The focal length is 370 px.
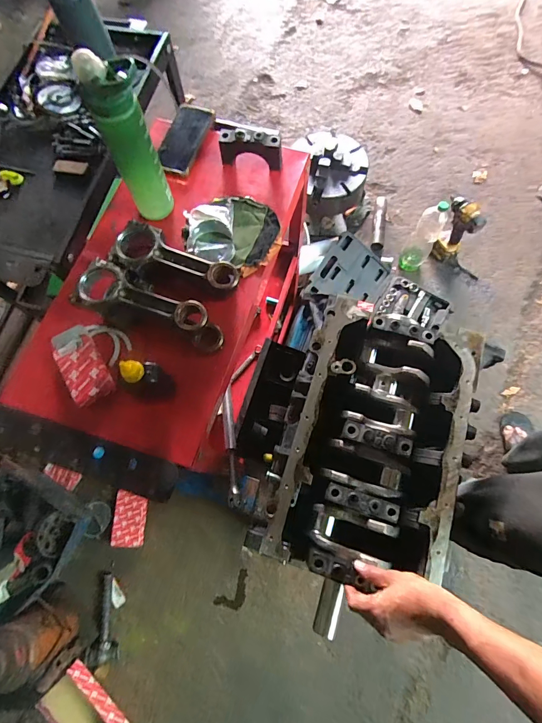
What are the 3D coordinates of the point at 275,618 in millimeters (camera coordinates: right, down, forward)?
(12, 782, 1109)

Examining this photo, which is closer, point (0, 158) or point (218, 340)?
point (218, 340)

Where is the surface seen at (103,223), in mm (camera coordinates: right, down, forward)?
(-313, -258, 684)

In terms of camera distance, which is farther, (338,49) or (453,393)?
(338,49)

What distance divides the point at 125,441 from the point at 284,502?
26.5 cm

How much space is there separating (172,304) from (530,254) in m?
1.60

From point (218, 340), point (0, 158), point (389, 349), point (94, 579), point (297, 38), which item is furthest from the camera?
point (297, 38)

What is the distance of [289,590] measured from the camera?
1133 mm

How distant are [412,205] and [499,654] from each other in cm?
163.5

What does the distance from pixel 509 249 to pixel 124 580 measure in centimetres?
189.4

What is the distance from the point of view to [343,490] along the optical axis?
593 mm

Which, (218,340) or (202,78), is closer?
(218,340)

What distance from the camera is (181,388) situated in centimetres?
58.8

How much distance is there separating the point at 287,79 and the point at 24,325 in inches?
70.84

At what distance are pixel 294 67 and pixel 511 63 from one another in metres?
1.14

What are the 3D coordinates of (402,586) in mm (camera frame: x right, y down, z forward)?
(172, 294, 477)

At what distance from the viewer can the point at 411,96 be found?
1879mm

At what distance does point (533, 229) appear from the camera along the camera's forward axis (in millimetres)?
1567

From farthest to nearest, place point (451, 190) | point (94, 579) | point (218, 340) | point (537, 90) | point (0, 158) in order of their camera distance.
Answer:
point (537, 90), point (451, 190), point (94, 579), point (0, 158), point (218, 340)

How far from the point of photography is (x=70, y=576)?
111.9cm

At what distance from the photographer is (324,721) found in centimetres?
107.2

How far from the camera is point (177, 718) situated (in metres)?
1.07

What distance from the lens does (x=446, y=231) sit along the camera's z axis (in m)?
1.41
